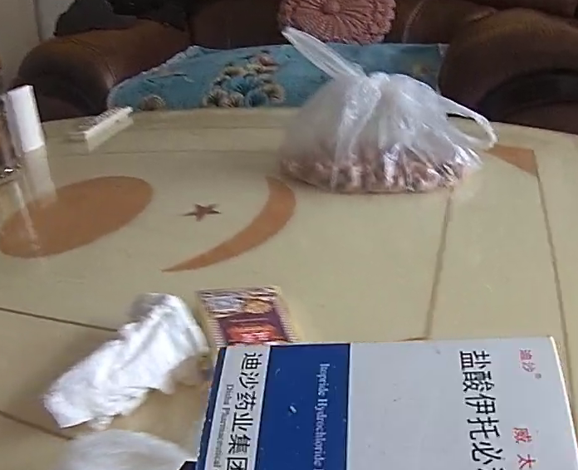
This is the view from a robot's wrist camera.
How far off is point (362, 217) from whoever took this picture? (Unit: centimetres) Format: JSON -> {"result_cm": 48.8}
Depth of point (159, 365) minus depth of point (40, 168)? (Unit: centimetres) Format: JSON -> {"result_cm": -45.1}
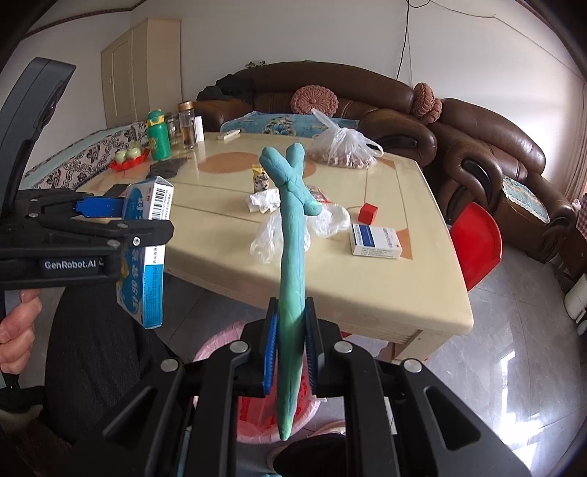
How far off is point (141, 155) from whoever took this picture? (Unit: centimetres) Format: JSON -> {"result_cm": 70.4}
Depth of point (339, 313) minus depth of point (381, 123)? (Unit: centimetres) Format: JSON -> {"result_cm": -74.2}
